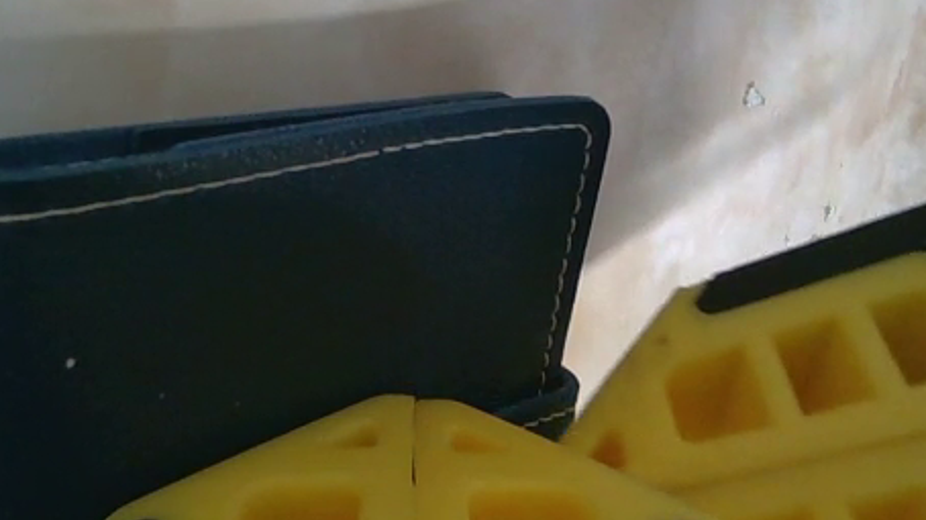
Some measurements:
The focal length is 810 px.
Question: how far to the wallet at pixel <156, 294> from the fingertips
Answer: 0.039 m.

